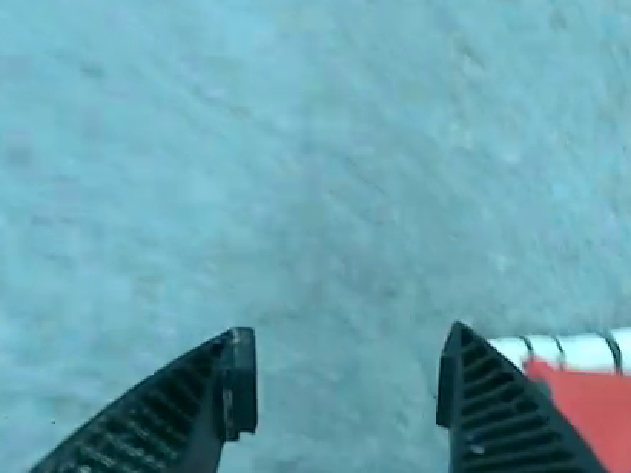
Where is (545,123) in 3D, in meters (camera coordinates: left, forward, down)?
(-0.086, 0.264, -0.042)

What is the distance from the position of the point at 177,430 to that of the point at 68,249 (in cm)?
10.2

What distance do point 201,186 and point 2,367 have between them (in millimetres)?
74

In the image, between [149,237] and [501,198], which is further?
[501,198]

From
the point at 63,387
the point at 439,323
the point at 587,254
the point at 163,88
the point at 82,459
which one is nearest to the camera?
the point at 82,459

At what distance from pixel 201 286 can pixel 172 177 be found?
34mm

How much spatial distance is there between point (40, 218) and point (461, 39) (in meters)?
0.159

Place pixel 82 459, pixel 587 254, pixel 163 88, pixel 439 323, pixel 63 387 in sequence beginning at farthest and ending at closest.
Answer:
pixel 587 254
pixel 439 323
pixel 163 88
pixel 63 387
pixel 82 459

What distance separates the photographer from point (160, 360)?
19.6 centimetres

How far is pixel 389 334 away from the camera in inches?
8.88

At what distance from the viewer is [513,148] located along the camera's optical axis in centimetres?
25.6

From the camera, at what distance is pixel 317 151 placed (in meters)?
0.226

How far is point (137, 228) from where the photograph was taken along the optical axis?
19.9 cm

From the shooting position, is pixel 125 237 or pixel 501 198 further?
pixel 501 198

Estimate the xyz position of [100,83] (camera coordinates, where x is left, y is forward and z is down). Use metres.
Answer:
(0.063, 0.200, -0.045)

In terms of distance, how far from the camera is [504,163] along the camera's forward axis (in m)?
0.254

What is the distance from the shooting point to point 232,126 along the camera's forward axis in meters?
0.215

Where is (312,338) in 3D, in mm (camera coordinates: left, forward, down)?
(1, 215, 31)

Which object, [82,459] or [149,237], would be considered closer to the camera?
[82,459]

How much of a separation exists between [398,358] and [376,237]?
0.039 metres

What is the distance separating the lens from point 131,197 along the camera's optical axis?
19.9 cm

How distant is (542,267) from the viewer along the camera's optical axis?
0.831ft

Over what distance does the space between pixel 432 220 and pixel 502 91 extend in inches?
2.33
